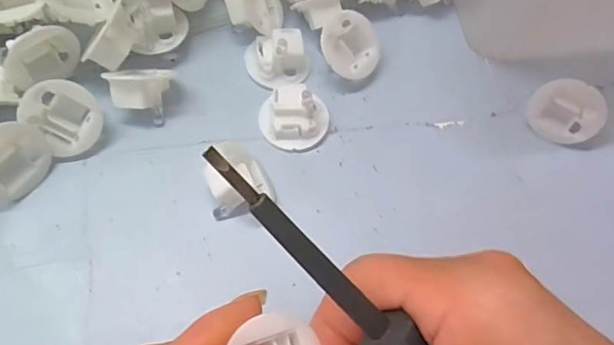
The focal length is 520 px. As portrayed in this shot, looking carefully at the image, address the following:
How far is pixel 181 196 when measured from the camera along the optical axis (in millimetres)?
226

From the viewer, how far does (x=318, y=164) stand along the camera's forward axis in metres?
0.241

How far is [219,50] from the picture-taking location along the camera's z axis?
0.871 ft

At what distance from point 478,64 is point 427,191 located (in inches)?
3.19

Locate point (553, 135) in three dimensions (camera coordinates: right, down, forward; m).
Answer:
(0.120, -0.018, 0.252)

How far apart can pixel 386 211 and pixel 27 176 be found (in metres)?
0.156

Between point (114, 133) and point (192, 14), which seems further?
point (192, 14)

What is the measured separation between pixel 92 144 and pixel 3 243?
0.176 ft

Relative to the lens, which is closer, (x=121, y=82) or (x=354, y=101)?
(x=121, y=82)

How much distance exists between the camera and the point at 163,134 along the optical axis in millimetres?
240

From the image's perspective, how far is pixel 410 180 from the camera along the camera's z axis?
0.792ft

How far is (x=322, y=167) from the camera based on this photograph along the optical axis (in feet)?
0.790

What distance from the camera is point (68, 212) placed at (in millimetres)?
221

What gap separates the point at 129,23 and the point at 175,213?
92 millimetres

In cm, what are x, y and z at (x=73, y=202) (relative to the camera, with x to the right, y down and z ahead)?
(-10.1, 1.3, 22.3)

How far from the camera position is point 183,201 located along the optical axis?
22.5cm

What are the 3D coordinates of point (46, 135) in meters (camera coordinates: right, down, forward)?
(-0.113, -0.016, 0.223)

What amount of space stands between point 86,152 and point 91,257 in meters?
0.048

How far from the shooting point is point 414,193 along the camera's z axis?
239 mm

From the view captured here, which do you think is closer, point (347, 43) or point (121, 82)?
point (121, 82)

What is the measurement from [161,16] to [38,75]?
61 mm
